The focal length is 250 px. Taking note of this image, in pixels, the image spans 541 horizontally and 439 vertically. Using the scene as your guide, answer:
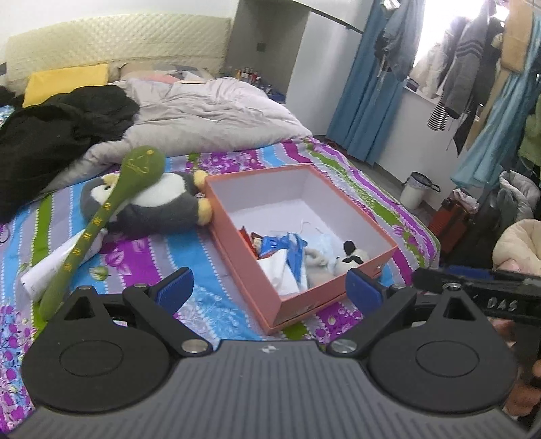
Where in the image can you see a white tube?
[53,266]

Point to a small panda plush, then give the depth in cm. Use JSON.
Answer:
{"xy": [351, 258], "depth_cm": 53.2}

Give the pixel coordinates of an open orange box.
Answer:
(243, 232)

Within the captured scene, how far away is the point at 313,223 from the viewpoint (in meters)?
0.684

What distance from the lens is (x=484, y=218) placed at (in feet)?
3.872

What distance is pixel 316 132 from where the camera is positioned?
2571 millimetres

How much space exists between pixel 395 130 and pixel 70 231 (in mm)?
2578

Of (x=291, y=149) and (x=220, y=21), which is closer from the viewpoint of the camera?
(x=291, y=149)

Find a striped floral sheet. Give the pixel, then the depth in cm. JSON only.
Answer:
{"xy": [210, 304], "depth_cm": 42.9}

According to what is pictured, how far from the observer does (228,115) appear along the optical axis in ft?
3.300

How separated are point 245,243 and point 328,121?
2454 mm

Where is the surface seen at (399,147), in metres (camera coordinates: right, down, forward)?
(1.275, -0.641, 2.212)

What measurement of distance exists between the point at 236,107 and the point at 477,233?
63.73 inches

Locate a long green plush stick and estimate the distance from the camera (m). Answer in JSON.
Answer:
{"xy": [101, 216], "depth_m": 0.421}

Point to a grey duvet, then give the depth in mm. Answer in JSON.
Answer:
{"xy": [210, 111], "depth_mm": 1026}

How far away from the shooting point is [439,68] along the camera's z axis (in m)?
1.147

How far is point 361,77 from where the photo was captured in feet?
7.033

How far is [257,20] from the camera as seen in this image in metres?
1.741

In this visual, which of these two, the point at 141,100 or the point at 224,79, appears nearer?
the point at 141,100

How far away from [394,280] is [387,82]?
204.8 centimetres

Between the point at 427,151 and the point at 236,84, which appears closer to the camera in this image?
the point at 236,84

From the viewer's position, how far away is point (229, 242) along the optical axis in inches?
18.96

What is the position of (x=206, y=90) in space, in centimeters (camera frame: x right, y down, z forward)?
(-32.9, -62.8, 116.9)
